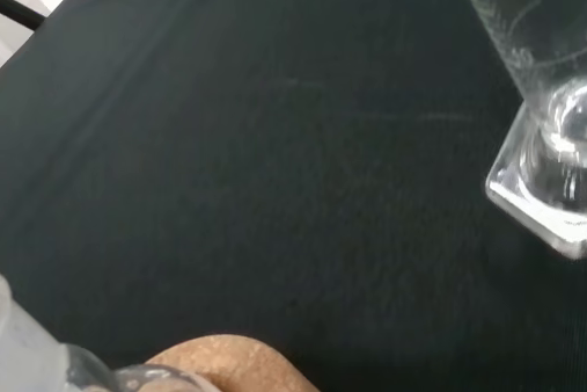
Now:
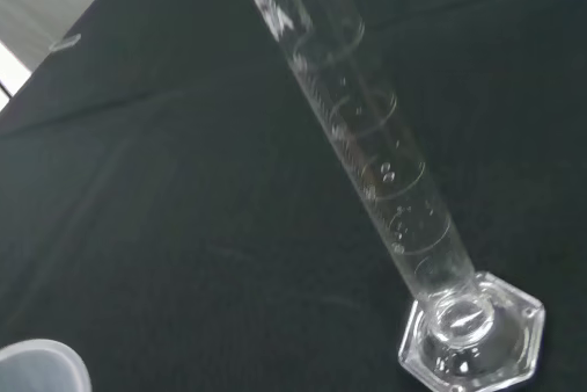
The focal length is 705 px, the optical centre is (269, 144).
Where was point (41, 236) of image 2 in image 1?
[86, 97]
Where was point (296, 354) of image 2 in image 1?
[357, 186]
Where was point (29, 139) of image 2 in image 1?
[92, 12]
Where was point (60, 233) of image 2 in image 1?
[105, 92]
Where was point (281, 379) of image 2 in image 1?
[334, 217]
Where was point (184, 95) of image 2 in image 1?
out of view
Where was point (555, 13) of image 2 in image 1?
out of view
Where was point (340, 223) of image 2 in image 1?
[430, 29]
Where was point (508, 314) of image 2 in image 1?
out of view
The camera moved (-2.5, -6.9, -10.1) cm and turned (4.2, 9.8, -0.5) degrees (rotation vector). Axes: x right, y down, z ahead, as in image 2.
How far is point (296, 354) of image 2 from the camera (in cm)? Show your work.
In image 1: (357, 186)
Lens distortion: small
With the camera's turn undone = (357, 186) rotated by (-4.2, -9.8, 0.5) degrees = (235, 238)
Shift in y = 238 - 354 = -116 px
Pixels from centre = 238 - 144 = 94 px
Depth = (focal length * move down - pixels from centre * move ahead) / shift = (705 * (-6.9) - 94 * (-10.1)) / (-116) = (-4864.5 - (-949.4)) / (-116) = -3915.1 / (-116) = 33.8 cm
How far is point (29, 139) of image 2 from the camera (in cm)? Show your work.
In image 1: (92, 12)
Lens distortion: small
With the camera's turn undone = (92, 12) rotated by (-4.2, -9.8, 0.5) degrees = (-39, 57)
Shift in y = 57 - 139 = -82 px
Pixels from centre = 57 - 144 = -87 px
Depth = (focal length * move down - pixels from centre * move ahead) / shift = (705 * (-6.9) - (-87) * (-10.1)) / (-82) = (-4864.5 - 878.7) / (-82) = -5743.2 / (-82) = 70.0 cm
